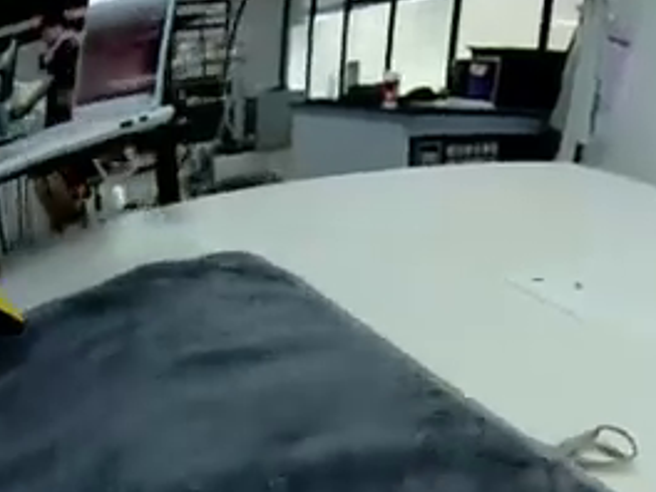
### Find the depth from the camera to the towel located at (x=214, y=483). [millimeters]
200 mm

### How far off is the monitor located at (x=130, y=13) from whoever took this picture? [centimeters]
54.2 cm

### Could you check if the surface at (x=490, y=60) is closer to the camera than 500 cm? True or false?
true

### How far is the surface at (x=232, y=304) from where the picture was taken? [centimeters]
36.8 cm

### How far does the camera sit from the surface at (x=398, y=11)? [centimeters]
504.7 cm

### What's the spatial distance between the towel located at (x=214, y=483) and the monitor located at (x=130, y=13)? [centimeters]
53.9 cm

